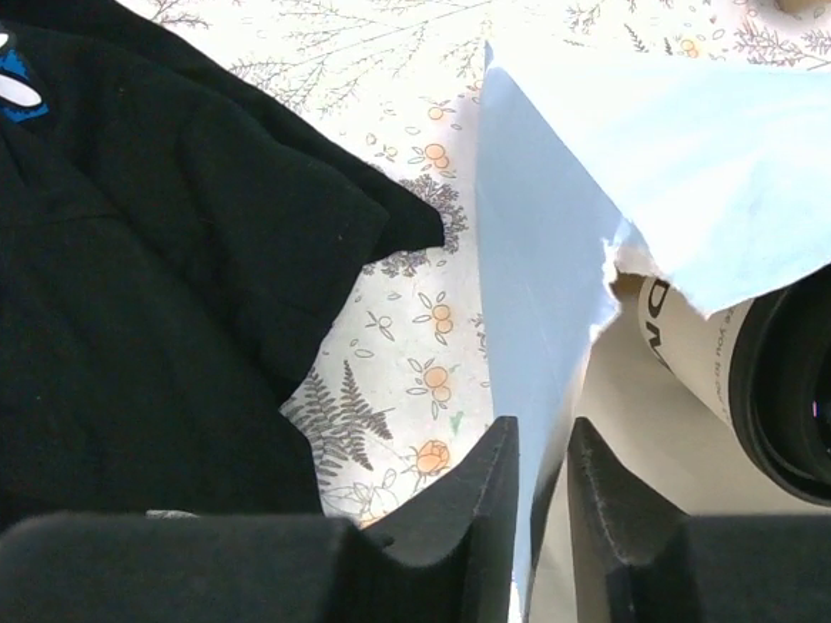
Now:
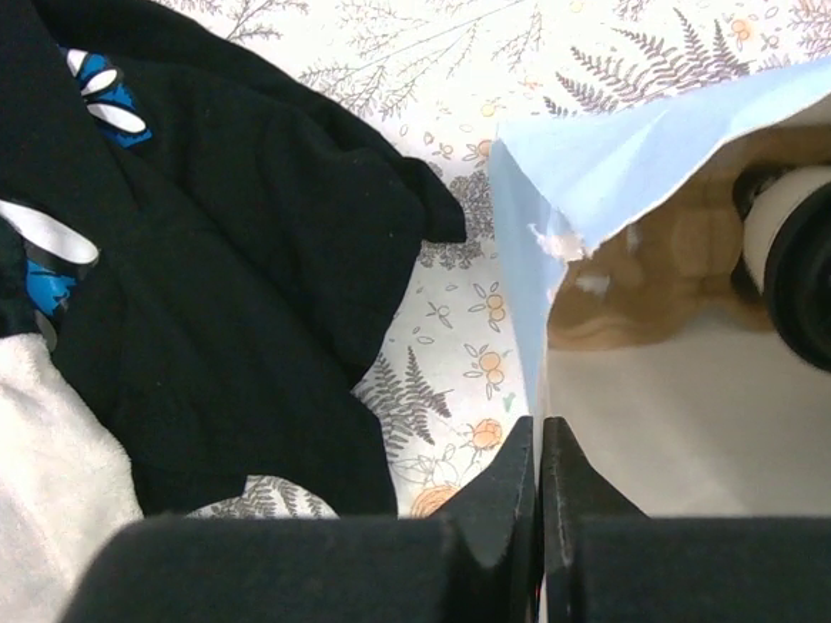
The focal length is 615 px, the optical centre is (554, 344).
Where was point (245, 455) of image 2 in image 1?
[144, 483]
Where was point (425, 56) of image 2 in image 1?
[369, 56]
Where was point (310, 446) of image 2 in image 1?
[226, 472]
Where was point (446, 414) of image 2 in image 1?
[387, 435]
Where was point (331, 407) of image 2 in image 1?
[253, 426]
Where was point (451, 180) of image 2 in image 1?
[395, 183]
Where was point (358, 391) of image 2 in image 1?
[286, 409]
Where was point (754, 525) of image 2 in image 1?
on the gripper
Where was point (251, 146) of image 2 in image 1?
[170, 133]
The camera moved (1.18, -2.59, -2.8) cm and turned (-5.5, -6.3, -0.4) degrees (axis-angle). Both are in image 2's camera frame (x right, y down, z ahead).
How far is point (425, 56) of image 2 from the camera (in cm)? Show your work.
Match in image 1: (369, 56)
Lens distortion: small
Without the rotation = (369, 56) rotated by (5.5, 6.3, 0.4) degrees = (435, -12)
Disparity in y = -12 - 56 = -68 px
Pixels from centre = -12 - 344 = -356 px
Depth = (focal length * move down - pixels from centre * move ahead) / disparity = (615 * (-2.59) - (-356) * (-2.8)) / (-68) = (-1592.85 - 996.8) / (-68) = -2589.65 / (-68) = 38.1 cm
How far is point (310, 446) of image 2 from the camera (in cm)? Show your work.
Match in image 1: (226, 472)
Lens distortion: small
Without the rotation = (226, 472) rotated by (5.5, 6.3, 0.4) degrees = (312, 405)
Disparity in y = 405 - 446 = -41 px
Pixels from centre = 405 - 344 = 61 px
Depth = (focal length * move down - pixels from centre * move ahead) / disparity = (615 * (-2.59) - 61 * (-2.8)) / (-41) = (-1592.85 - (-170.8)) / (-41) = -1422.05 / (-41) = 34.7 cm
